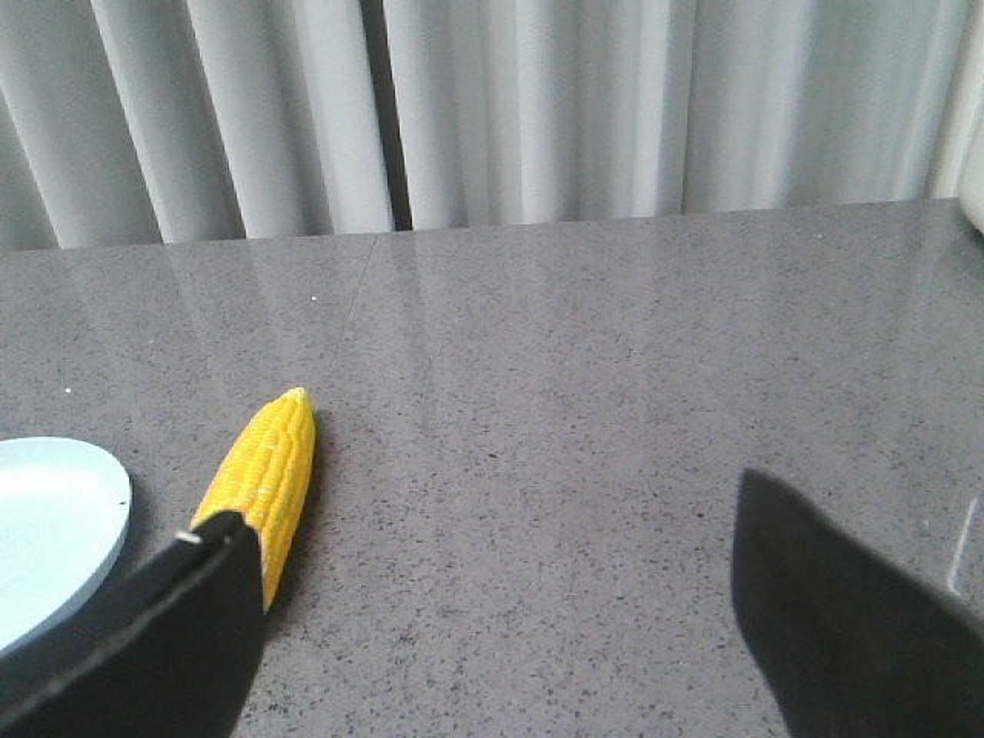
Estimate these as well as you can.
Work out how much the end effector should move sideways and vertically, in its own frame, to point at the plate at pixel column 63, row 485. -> Left: 26.1 cm, down: 16.7 cm.
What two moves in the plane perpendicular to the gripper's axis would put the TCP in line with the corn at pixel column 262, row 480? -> Left: 12.1 cm, down: 12.9 cm.
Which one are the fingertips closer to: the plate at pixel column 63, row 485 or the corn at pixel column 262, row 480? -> The corn.
